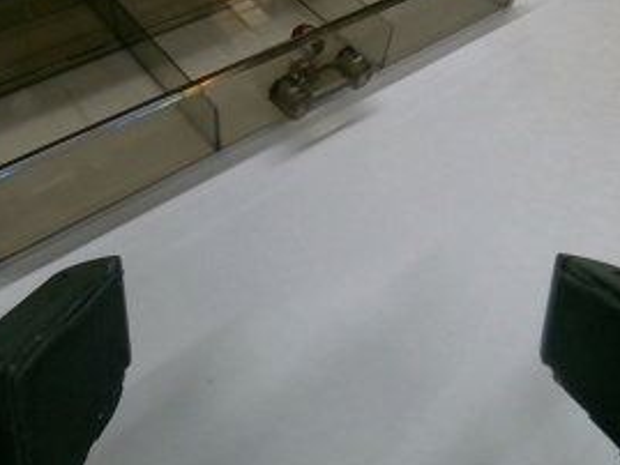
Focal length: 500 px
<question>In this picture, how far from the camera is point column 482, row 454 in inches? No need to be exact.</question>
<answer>5 in.</answer>
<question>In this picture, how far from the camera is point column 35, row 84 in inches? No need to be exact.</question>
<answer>7 in.</answer>
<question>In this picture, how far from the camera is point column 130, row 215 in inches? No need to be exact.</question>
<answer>6 in.</answer>
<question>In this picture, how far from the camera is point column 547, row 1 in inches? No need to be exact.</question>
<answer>9 in.</answer>
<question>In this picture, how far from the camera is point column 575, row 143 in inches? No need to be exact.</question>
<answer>7 in.</answer>
